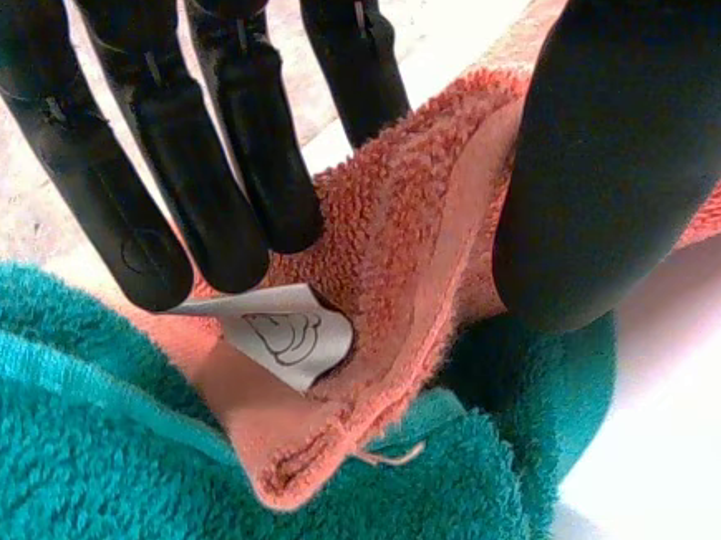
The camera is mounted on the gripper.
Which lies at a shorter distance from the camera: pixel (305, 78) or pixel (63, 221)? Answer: pixel (63, 221)
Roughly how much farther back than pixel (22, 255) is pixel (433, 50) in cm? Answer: roughly 14.6 centimetres
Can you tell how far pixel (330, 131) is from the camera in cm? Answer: roughly 63.5 centimetres
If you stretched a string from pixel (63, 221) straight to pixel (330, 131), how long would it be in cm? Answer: roughly 25.8 centimetres
